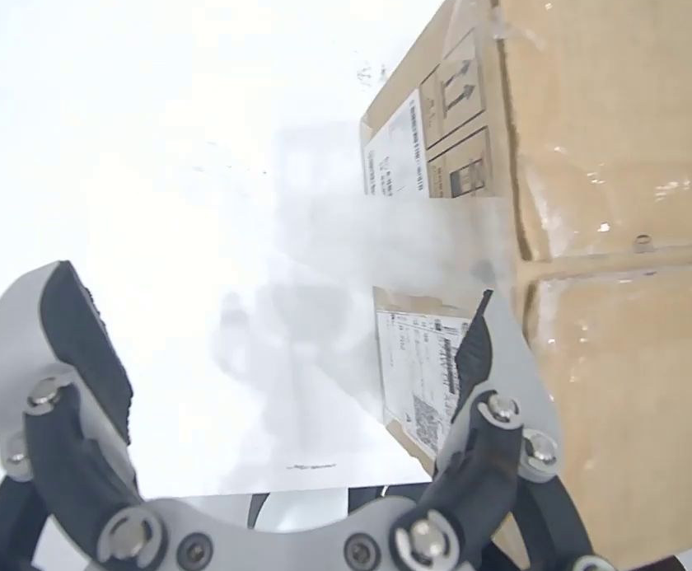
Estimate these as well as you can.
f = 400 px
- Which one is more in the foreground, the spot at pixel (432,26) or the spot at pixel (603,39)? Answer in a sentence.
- In the depth comparison of the spot at pixel (432,26) and the spot at pixel (603,39), the closer one is the spot at pixel (603,39).
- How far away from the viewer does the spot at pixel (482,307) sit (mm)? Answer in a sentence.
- The camera sees the spot at pixel (482,307) at a depth of 126 mm.
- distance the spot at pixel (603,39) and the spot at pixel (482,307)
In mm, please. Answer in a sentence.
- A string stretched from the spot at pixel (603,39) to the spot at pixel (482,307) would measure 118 mm.
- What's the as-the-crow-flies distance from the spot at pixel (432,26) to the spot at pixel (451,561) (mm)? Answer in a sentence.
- Between the spot at pixel (432,26) and the spot at pixel (451,561), the distance is 199 mm.
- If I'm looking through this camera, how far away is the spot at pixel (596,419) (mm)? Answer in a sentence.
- The picture puts the spot at pixel (596,419) at a depth of 160 mm.
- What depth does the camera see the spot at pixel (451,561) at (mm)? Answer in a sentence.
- Seen from the camera, the spot at pixel (451,561) lies at a depth of 59 mm.
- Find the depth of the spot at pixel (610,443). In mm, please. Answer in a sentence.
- Along the camera's viewing axis, the spot at pixel (610,443) is 163 mm out.
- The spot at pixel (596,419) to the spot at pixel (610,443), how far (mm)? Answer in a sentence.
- The Euclidean distance from the spot at pixel (596,419) to the spot at pixel (610,443) measures 12 mm.
